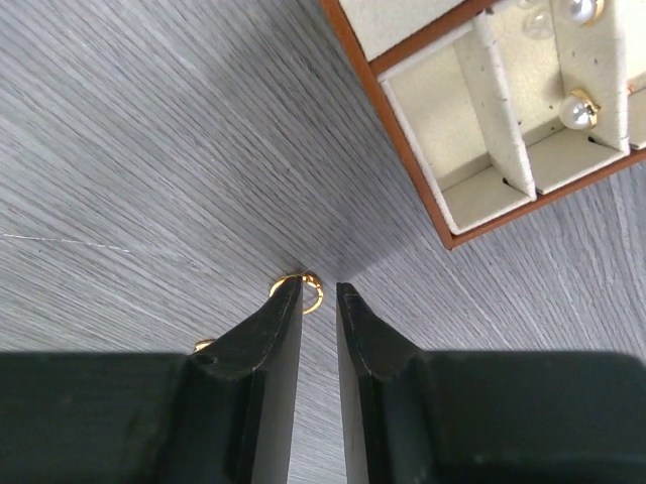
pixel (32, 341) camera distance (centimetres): 16.2
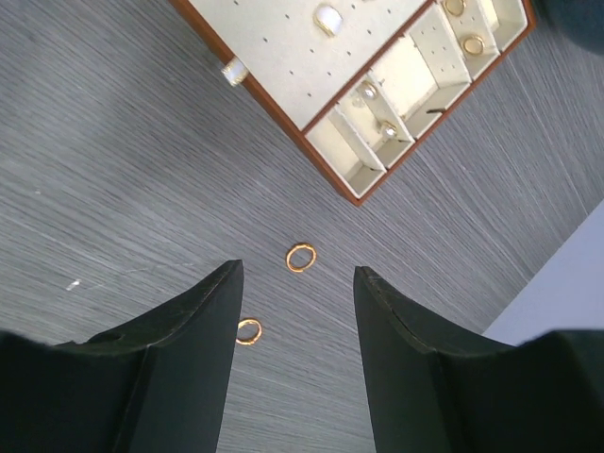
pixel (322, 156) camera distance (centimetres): 20.3
